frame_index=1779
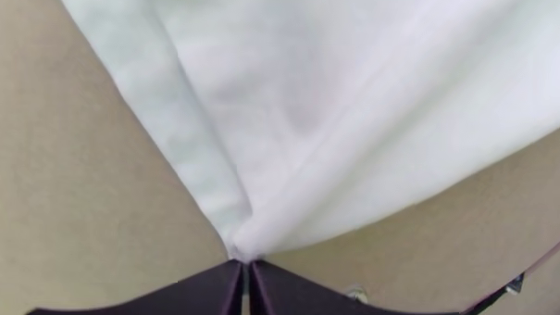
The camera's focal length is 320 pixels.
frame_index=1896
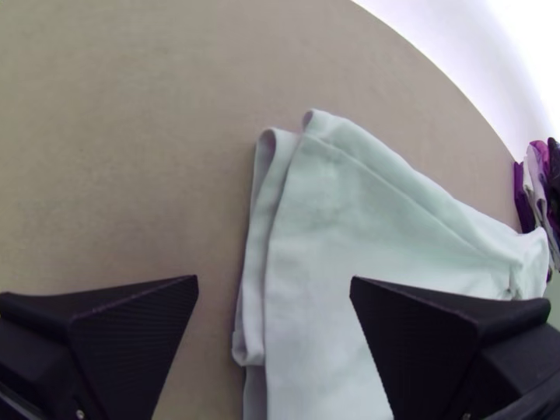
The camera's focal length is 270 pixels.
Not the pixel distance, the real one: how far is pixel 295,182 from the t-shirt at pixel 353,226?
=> Approximately 4.5 cm.
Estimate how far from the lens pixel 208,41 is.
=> Approximately 14.7 cm.
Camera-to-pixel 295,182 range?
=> Approximately 12.7 cm.
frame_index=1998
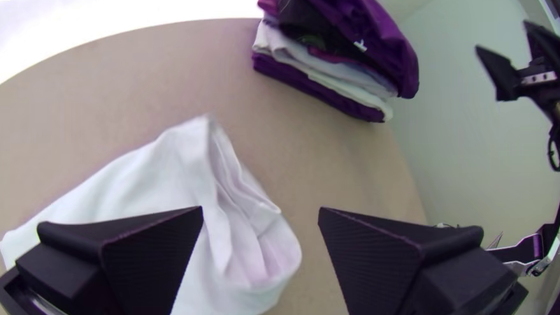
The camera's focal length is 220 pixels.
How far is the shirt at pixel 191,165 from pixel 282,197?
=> Approximately 13.5 cm.
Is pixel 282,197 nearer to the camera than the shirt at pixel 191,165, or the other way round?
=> The shirt at pixel 191,165.
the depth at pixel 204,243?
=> Approximately 22.2 cm.
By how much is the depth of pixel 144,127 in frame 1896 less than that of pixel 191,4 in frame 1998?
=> 21.7 cm.
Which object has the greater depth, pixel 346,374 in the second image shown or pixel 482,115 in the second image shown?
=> Pixel 482,115 in the second image shown.
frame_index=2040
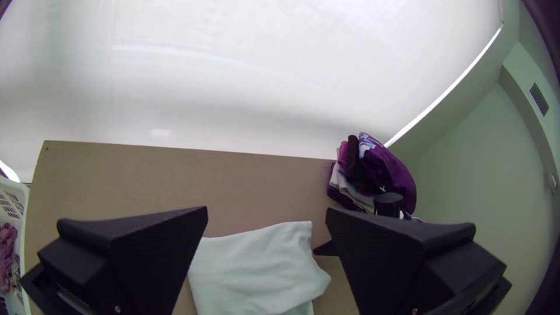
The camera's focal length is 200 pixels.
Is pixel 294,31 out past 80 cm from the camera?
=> No.
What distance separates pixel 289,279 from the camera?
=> Approximately 40.5 cm.
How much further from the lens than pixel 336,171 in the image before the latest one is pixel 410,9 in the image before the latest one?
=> Approximately 67.3 cm.
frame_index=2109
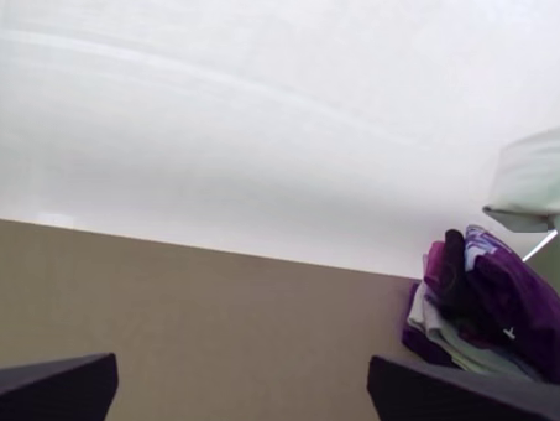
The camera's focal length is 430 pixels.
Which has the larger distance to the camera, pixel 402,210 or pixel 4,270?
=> Pixel 402,210.
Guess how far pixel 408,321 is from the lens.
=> Approximately 66.8 cm.
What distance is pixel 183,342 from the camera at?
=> Approximately 47.9 cm.
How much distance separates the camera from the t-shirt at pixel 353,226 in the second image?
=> Approximately 14.6 cm.
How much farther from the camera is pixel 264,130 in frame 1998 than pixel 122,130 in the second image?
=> 21.4 cm.
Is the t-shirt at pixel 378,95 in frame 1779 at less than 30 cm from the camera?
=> Yes.
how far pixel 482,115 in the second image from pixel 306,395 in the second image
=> Approximately 55.4 cm.
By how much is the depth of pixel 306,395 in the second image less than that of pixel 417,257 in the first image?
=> 4.9 cm.
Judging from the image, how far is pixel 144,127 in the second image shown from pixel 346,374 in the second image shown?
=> Approximately 17.8 cm.
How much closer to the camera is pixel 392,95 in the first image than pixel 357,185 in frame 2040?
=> 45.2 cm.
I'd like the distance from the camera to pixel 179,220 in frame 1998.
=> Approximately 8.2 cm.
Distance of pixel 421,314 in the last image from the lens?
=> Approximately 66.0 cm.
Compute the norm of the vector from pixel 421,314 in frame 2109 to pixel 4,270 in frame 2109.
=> Approximately 61.4 cm.
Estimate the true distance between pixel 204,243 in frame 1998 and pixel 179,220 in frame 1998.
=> Approximately 16.3 cm.
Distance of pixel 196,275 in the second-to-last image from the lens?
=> Approximately 33.0 cm.
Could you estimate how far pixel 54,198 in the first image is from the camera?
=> Approximately 12.4 cm.
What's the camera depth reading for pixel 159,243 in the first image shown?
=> Approximately 14.3 cm.
